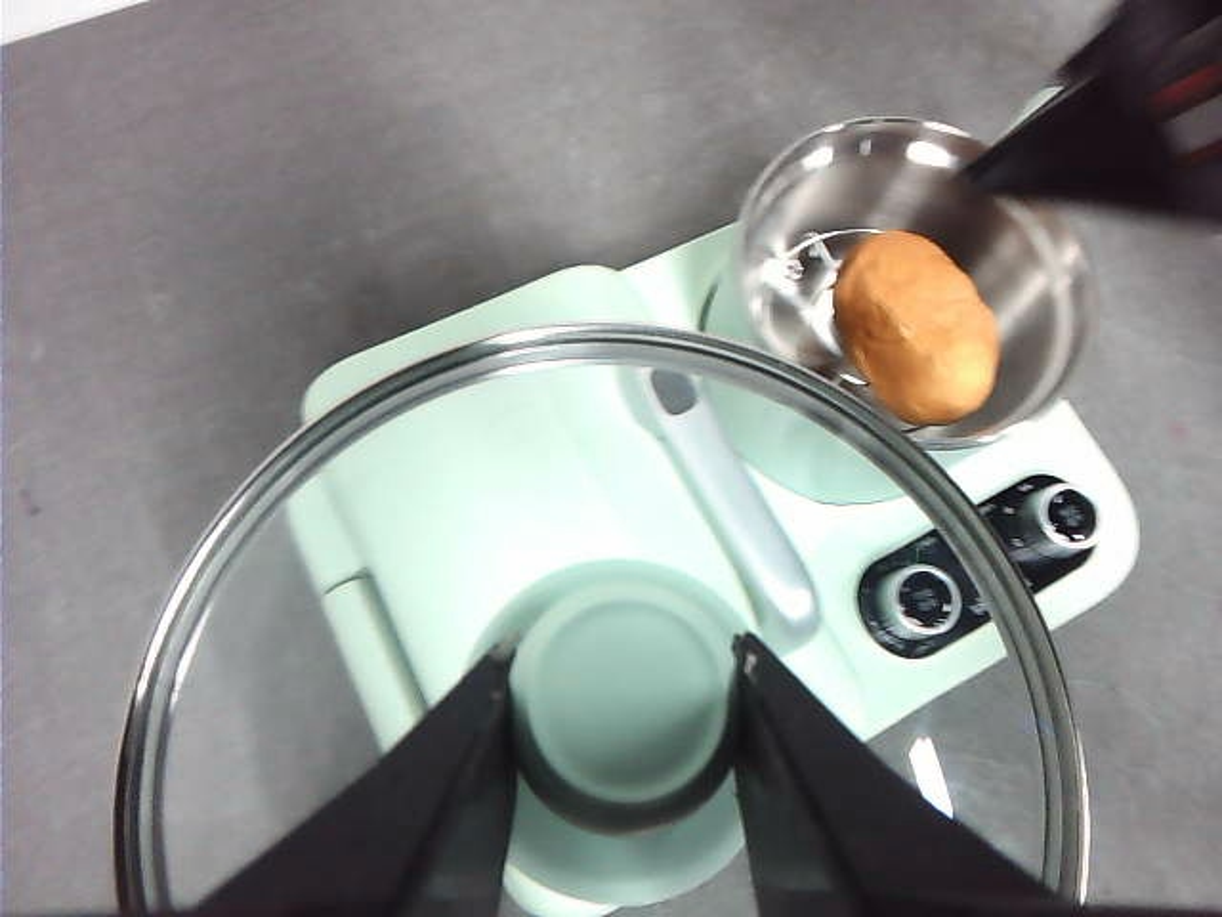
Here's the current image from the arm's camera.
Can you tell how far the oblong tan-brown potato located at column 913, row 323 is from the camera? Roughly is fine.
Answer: About 37 cm
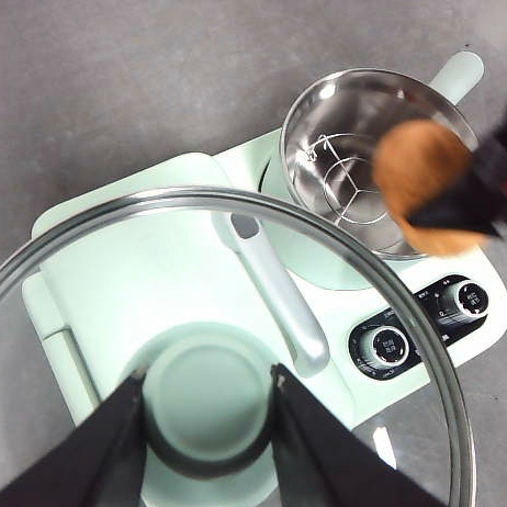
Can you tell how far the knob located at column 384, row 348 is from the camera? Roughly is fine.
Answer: About 39 cm
